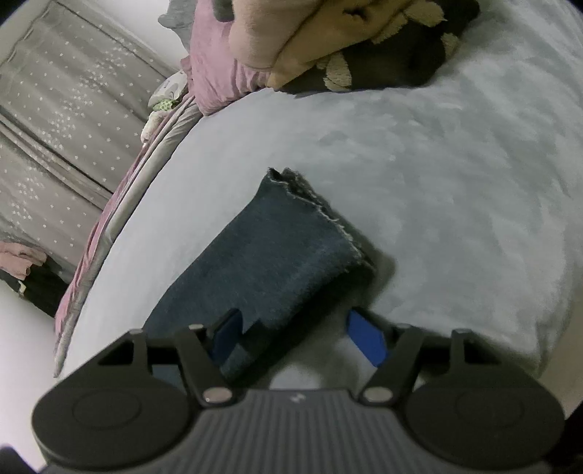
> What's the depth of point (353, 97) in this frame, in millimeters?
265 mm
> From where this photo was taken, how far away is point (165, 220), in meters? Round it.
0.51 m
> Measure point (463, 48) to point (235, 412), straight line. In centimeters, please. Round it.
32 cm
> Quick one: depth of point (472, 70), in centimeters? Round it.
16 cm
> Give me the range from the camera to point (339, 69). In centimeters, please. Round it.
25 cm
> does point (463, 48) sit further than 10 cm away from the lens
Yep
